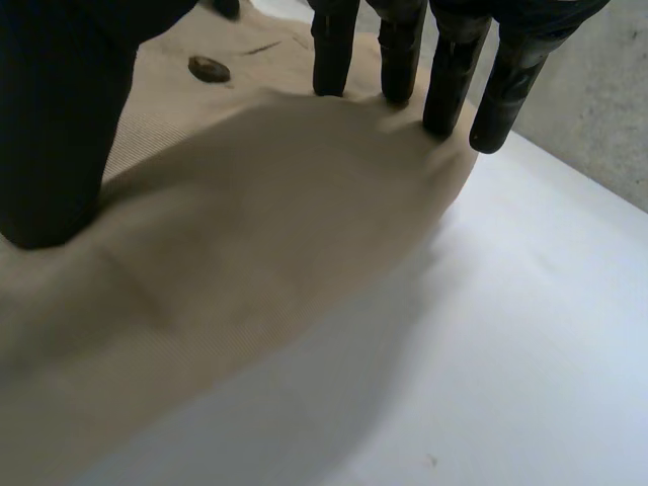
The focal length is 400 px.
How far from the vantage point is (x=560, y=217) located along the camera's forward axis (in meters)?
0.41

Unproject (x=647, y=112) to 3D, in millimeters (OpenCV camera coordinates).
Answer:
(379, -147, 458)

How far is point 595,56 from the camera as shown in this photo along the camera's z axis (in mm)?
477

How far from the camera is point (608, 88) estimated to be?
0.48 m

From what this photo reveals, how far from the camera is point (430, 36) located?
0.60m

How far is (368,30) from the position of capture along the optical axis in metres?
0.67

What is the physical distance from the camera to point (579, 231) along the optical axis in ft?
1.31

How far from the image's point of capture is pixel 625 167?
0.48 m

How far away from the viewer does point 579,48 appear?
48.5 cm

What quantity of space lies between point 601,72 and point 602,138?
0.256ft

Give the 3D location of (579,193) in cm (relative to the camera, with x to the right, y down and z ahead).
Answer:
(30.2, -5.3, 46.1)

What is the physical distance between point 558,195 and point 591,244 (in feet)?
0.26

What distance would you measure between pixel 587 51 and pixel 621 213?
0.20 metres

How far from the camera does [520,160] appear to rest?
1.570 feet

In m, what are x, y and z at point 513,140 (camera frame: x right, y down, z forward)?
(0.250, -0.129, 0.514)
